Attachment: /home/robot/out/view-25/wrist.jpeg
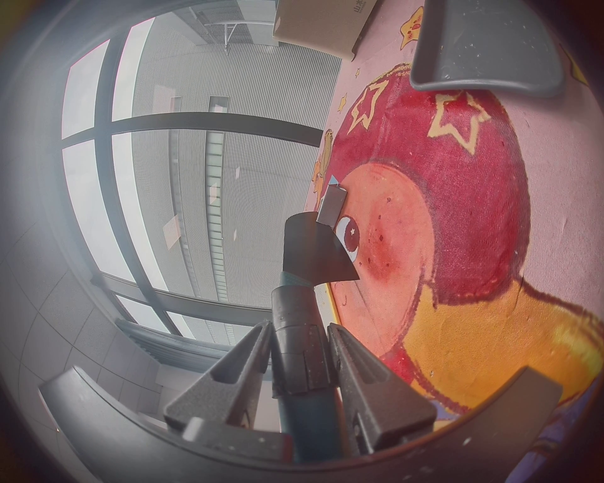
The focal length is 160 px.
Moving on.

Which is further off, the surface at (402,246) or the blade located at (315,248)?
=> blade located at (315,248)
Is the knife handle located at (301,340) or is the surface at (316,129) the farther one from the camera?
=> surface at (316,129)
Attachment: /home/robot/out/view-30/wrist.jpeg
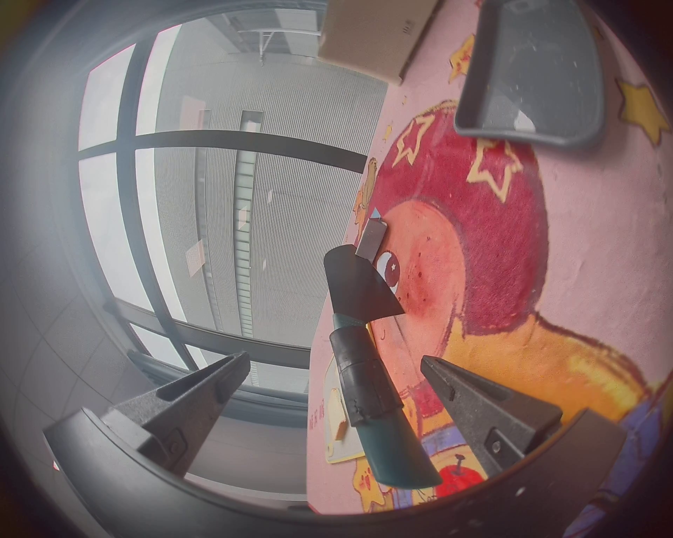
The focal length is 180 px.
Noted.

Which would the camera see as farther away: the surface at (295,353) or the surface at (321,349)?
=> surface at (295,353)
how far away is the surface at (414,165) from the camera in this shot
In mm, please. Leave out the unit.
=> 182
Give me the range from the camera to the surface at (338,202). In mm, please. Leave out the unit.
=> 819
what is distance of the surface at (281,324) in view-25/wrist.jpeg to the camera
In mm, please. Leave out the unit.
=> 78
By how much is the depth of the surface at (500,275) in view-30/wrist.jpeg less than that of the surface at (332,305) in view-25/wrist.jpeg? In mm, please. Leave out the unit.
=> 113
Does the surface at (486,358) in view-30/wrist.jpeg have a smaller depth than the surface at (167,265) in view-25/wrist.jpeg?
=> Yes
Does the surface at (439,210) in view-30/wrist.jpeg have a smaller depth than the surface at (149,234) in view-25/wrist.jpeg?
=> Yes
